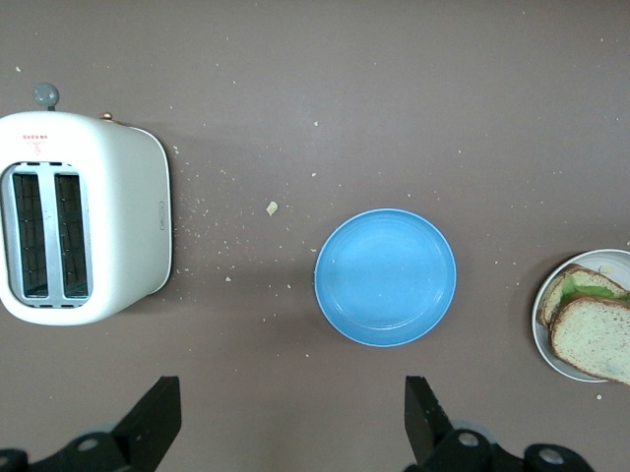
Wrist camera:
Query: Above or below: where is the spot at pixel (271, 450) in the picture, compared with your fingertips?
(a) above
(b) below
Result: (b)
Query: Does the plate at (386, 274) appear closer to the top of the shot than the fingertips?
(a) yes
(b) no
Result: (a)
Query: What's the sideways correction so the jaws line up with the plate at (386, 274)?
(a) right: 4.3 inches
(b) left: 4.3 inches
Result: (a)
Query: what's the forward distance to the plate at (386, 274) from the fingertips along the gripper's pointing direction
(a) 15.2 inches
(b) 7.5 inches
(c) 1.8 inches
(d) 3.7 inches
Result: (a)
